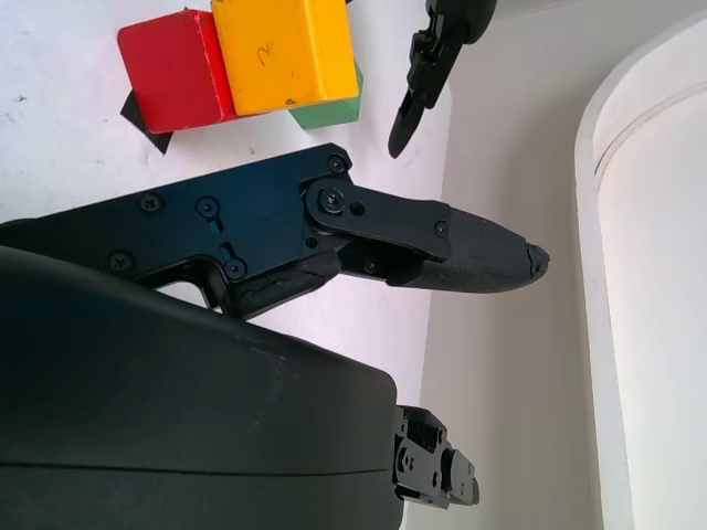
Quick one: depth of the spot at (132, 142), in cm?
about 21.1 centimetres
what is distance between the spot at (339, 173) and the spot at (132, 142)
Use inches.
about 6.4 inches
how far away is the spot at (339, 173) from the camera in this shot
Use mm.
about 97 millimetres
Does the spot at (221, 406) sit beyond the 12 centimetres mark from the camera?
nope
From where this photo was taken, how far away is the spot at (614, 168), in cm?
about 70.8 centimetres
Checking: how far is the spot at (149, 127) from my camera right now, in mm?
about 218 millimetres
